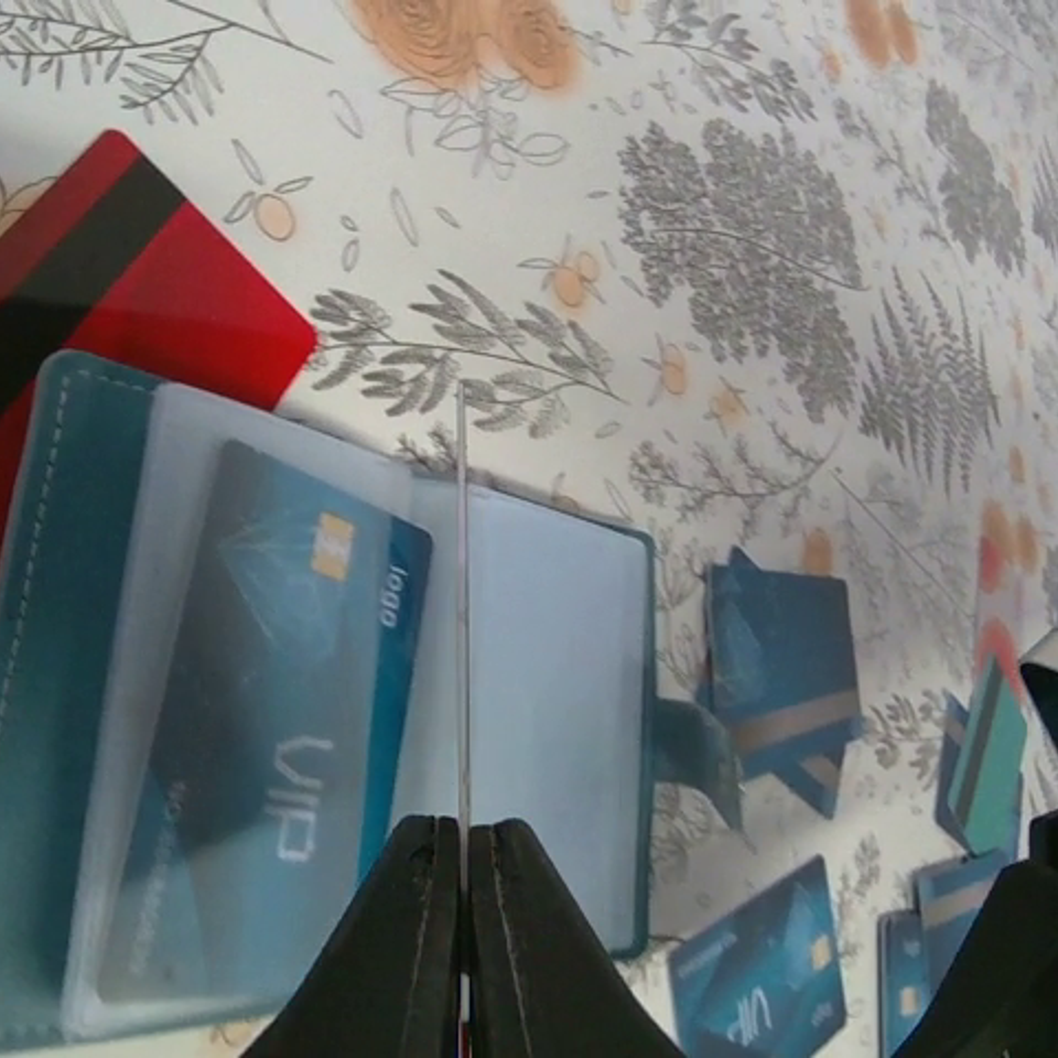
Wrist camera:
### For someone being photographed and looking back at this camera, is the blue VIP card @ column 261, row 816 on their right or left?
Right.

### Gust hitting the blue VIP card @ column 261, row 816 on its outward-facing side: would it move right or left in the photo?
Right.

### Should a rope on the red card @ column 111, row 276 be pulled leftwards to centre it in the frame?
No.

